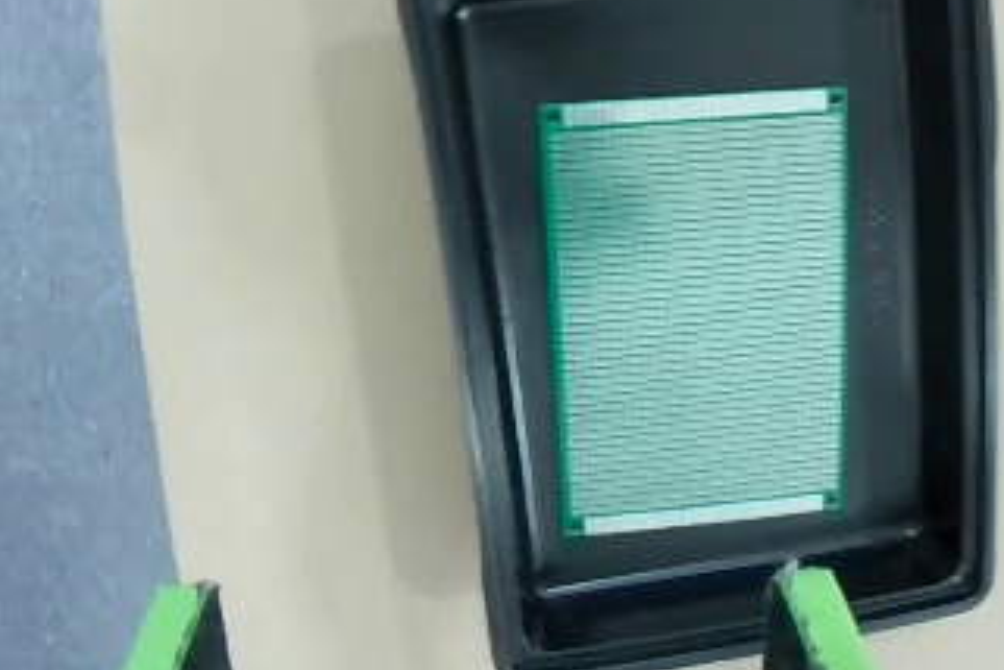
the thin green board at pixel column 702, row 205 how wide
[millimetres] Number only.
79
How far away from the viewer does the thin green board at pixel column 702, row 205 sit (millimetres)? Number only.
284
